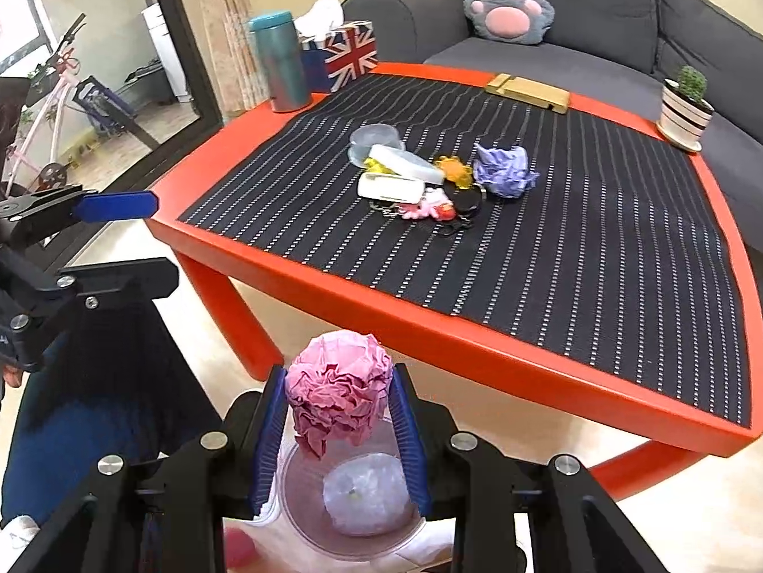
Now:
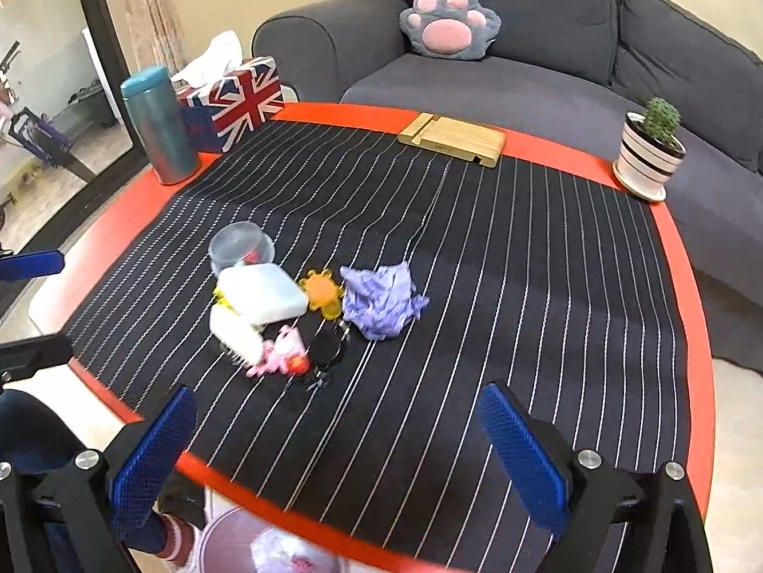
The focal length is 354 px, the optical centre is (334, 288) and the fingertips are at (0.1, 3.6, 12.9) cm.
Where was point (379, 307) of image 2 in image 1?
[506, 172]
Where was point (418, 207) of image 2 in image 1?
[512, 131]
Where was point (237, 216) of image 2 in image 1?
[366, 124]
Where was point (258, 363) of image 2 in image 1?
[413, 208]
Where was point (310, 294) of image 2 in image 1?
[445, 170]
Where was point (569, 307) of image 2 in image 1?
[636, 203]
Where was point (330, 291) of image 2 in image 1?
[460, 169]
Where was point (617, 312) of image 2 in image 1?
[672, 212]
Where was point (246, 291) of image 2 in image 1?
[396, 160]
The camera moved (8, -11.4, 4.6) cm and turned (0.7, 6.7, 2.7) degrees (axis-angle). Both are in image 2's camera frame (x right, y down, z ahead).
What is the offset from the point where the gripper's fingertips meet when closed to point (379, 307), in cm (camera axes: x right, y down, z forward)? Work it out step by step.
Match in image 1: (506, 172)
Lens distortion: too large to triangulate
Estimated depth: about 23.5 cm
Right of the camera = (x - centre x) * depth / focal length = (379 - 334) * 23.5 / 354 = 3.0 cm
Down from the camera = (y - centre y) * depth / focal length = (307 - 288) * 23.5 / 354 = 1.3 cm
From the fingertips = (right, down, depth) - fingertips = (3.0, 1.3, 23.5) - (0.1, 3.6, 12.9) = (2.9, -2.3, 10.6) cm
Would the fingertips close on that exact spot? no
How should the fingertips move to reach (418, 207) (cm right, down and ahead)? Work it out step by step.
Match in image 1: (512, 131)
Lens distortion: too large to triangulate
Estimated depth: about 33.6 cm
Right of the camera: about 8.3 cm
Down from the camera: about -8.0 cm
From the fingertips = (right, down, depth) - fingertips = (8.3, -8.0, 33.6) - (0.1, 3.6, 12.9) = (8.2, -11.6, 20.7) cm
Would the fingertips close on that exact spot? no
